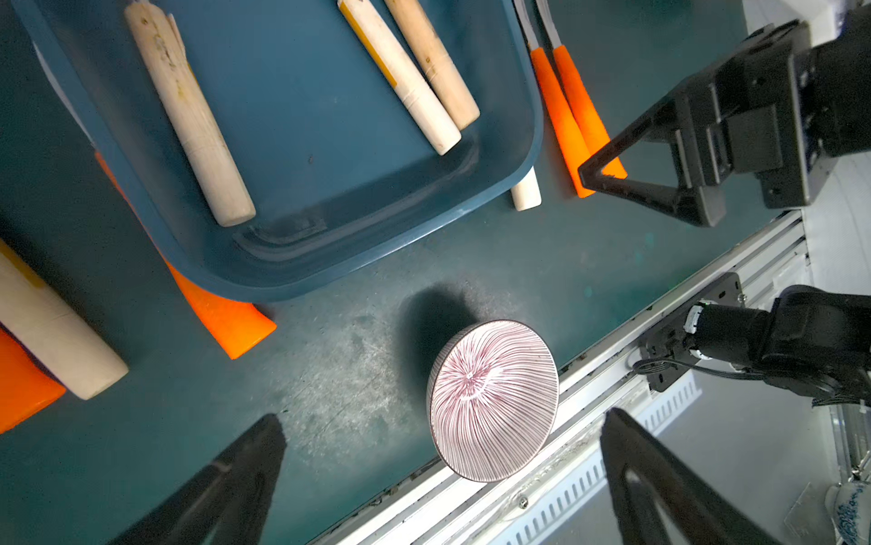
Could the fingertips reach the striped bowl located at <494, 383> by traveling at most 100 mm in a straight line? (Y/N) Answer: N.
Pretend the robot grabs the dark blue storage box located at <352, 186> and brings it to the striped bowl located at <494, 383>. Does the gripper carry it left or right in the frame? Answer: Right.
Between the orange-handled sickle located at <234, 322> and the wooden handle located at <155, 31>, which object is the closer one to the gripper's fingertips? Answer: The orange-handled sickle.
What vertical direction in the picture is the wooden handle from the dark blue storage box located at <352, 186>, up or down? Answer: Up.
